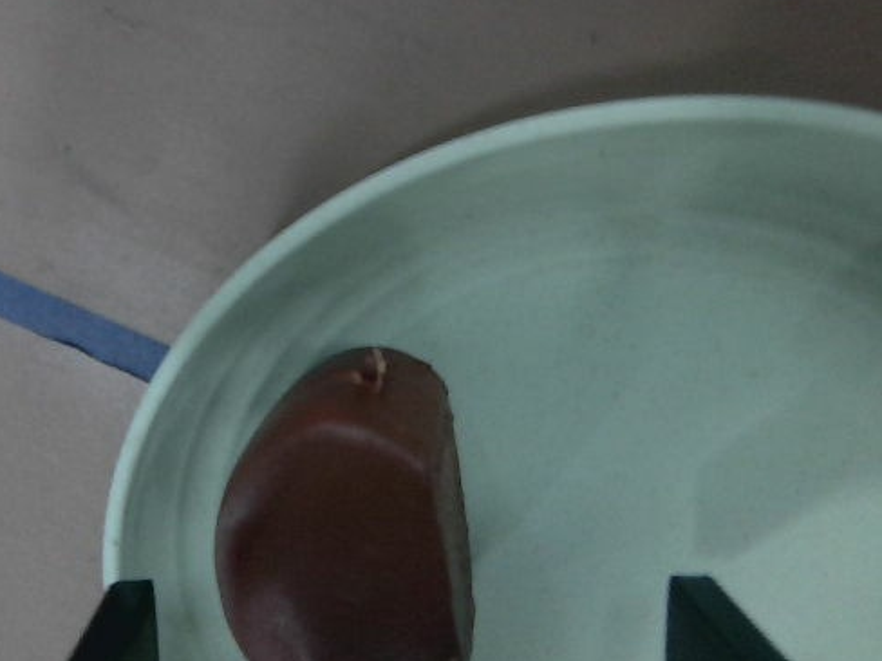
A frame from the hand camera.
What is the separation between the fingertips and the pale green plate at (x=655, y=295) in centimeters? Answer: approx 7.3 centimeters
